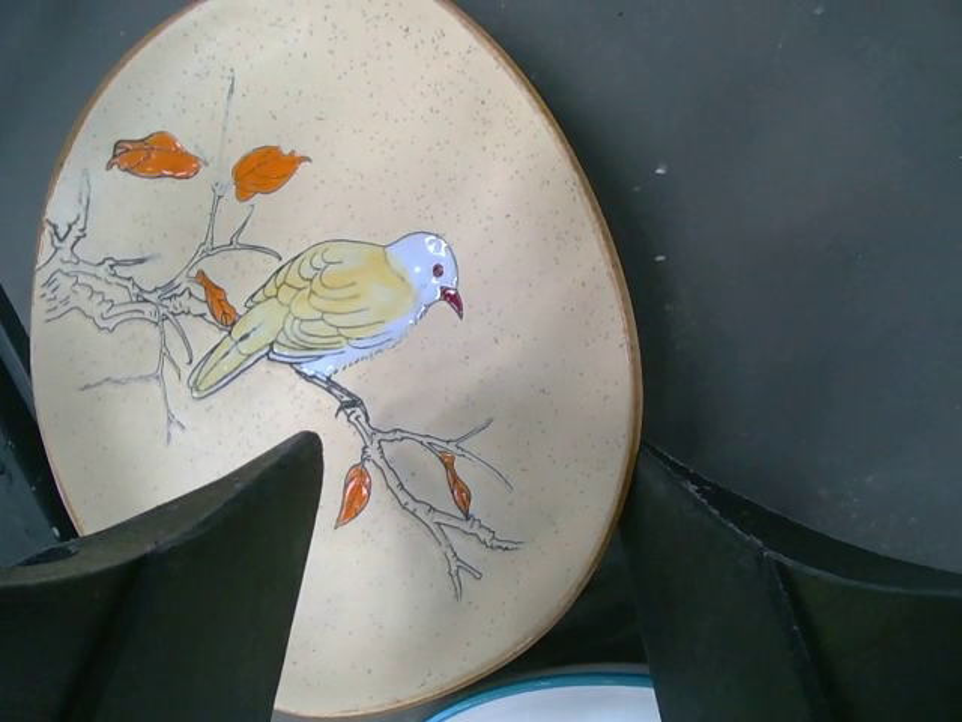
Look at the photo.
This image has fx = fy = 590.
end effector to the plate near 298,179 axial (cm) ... 7.0
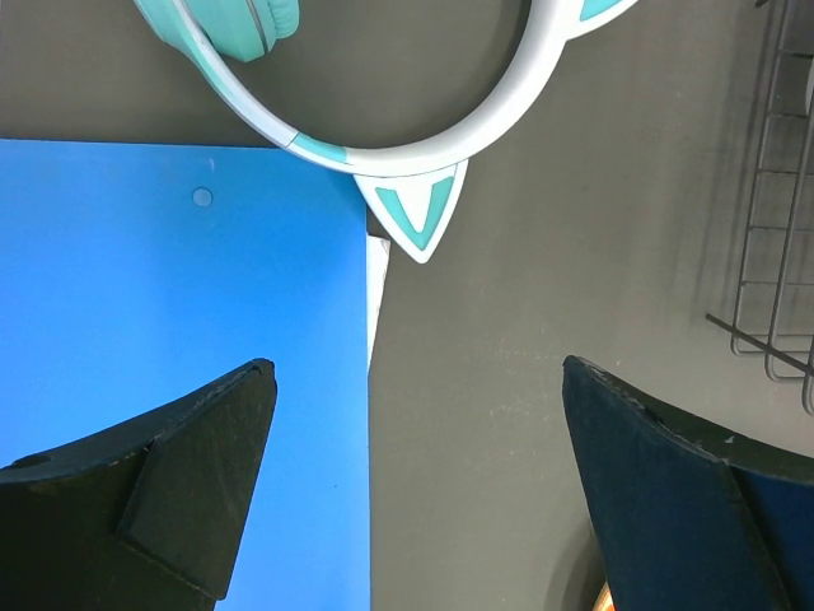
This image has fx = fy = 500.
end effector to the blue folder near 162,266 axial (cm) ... 7.6
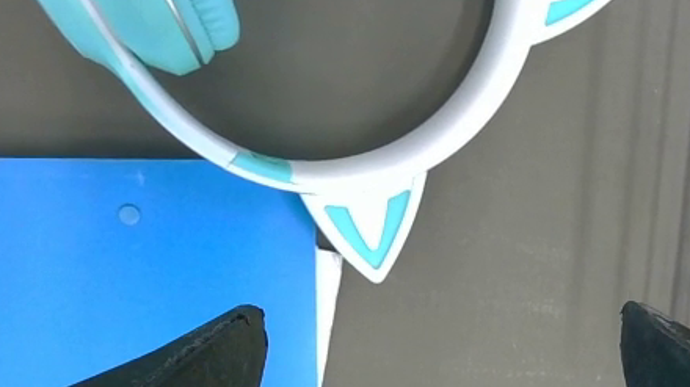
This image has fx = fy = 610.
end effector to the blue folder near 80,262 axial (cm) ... 6.7
